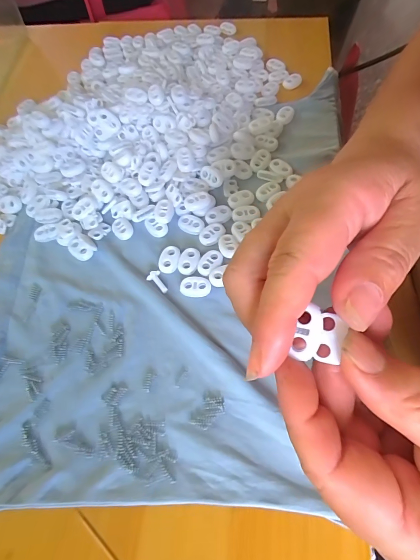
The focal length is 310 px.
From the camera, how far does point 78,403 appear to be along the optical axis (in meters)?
0.198

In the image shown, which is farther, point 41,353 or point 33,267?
point 33,267

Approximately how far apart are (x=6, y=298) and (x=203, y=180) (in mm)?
181

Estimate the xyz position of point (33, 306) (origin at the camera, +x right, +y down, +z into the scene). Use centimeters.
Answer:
(-13.1, 2.0, 23.3)

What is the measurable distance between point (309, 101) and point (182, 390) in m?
0.298

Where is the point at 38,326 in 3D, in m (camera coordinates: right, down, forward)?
(-0.123, 0.034, 0.224)

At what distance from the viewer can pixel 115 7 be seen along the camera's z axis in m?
0.958

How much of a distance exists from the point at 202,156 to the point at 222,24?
0.792 feet

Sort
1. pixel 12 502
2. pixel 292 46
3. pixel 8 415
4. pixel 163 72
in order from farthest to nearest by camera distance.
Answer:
pixel 292 46
pixel 163 72
pixel 8 415
pixel 12 502

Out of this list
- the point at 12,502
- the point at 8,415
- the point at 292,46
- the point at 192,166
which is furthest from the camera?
the point at 292,46

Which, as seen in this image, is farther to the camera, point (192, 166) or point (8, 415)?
point (192, 166)

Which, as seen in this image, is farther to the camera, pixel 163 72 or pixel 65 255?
pixel 163 72

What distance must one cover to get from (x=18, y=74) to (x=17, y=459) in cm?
47.9

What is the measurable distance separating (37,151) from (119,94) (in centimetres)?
10.1

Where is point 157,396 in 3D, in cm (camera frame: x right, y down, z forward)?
(-3.3, 7.3, 19.7)

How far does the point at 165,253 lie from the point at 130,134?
129 millimetres

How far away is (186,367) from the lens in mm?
204

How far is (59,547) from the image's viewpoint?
16.8cm

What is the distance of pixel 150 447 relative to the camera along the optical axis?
18.4 cm

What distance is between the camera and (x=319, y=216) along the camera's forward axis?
0.114 meters

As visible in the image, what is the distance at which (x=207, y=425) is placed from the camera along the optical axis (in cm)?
18.6

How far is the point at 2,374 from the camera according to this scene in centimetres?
21.0

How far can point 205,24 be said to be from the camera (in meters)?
0.391
